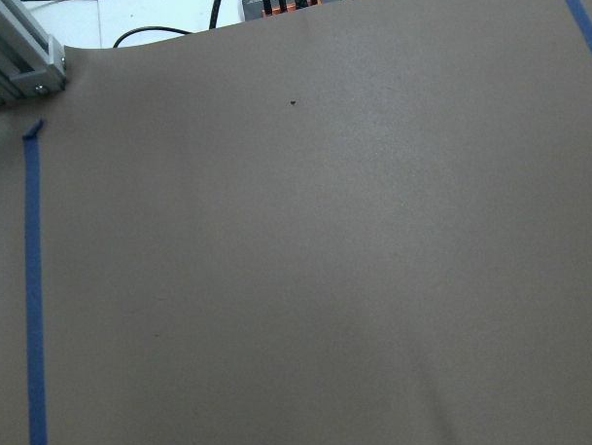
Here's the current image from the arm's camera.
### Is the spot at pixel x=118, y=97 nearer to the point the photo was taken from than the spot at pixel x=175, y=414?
no

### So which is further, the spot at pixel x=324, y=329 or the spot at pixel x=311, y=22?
spot at pixel x=311, y=22

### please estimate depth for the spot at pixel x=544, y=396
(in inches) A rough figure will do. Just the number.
10

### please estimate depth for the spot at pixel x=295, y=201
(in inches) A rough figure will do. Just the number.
11

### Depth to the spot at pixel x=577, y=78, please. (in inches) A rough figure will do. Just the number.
12

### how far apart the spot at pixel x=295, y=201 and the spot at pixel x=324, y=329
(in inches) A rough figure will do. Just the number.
3

